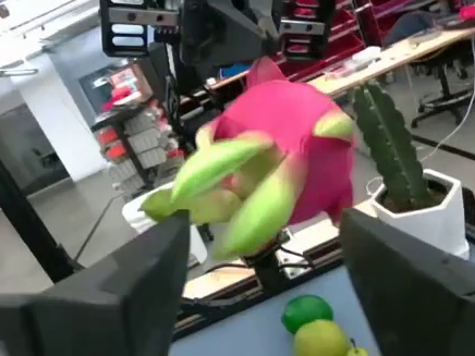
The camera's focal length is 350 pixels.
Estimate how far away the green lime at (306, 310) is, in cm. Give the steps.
True size ≈ 8.3 cm
Endpoints: (281, 320), (327, 303)
Apparent size = √((327 - 281)² + (320 - 303)²) = 49 px
Depth = focal length × true size / apparent size = 350 × 8.3 / 49 = 59.3 cm
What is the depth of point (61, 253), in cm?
66.0
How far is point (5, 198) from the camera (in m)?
0.615
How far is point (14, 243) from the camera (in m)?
4.791
